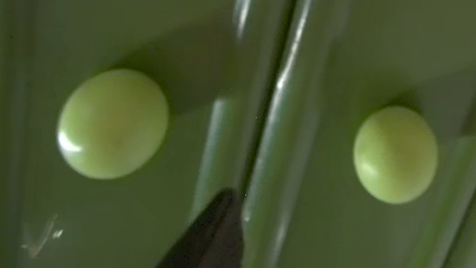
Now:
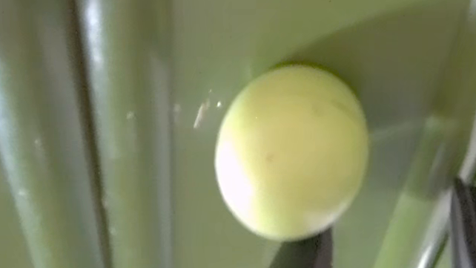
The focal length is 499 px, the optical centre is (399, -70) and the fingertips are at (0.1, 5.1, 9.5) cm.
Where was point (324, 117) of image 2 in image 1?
[409, 129]
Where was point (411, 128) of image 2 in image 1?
[452, 145]
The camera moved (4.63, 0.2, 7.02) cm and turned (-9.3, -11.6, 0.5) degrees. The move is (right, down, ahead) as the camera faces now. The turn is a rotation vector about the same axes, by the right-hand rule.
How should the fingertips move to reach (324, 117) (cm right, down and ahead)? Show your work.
In image 1: (409, 129)
Lens distortion: small
Without the rotation = (409, 129) rotated by (9.3, 11.6, -0.5) degrees = (510, 43)
Disparity in x = 510 − 324 = 186 px
Pixels from centre = 510 − 399 = 111 px
Depth = (focal length × move right − pixels from centre × move ahead) ÷ disparity = (499 × 4.63 − 111 × 7.02) ÷ 186 = (2310.37 − 779.22) ÷ 186 = 1531.15 ÷ 186 = 8.2 cm
Right of the camera ≈ -1.2 cm
Down from the camera ≈ 2.9 cm
Offset = (right, down, depth) − fingertips = (-1.2, 2.9, 8.2) − (0.1, 5.1, 9.5) = (-1.3, -2.2, -1.3) cm
Between the fingers? no
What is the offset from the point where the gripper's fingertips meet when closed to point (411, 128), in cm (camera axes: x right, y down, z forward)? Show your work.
In image 1: (452, 145)
Lens distortion: small
Without the rotation = (452, 145) rotated by (9.3, 11.6, -0.5) degrees = (554, 60)
Disparity in x = 554 − 411 = 143 px
Pixels from centre = 554 − 399 = 155 px
Depth = (focal length × move right − pixels from centre × move ahead) ÷ disparity = (499 × 4.63 − 155 × 7.02) ÷ 143 = (2310.37 − 1088.1) ÷ 143 = 1222.27 ÷ 143 = 8.5 cm
Right of the camera ≈ 0.2 cm
Down from the camera ≈ 3.2 cm
Offset = (right, down, depth) − fingertips = (0.2, 3.2, 8.5) − (0.1, 5.1, 9.5) = (0.1, -1.9, -1.0) cm
Between the fingers? no
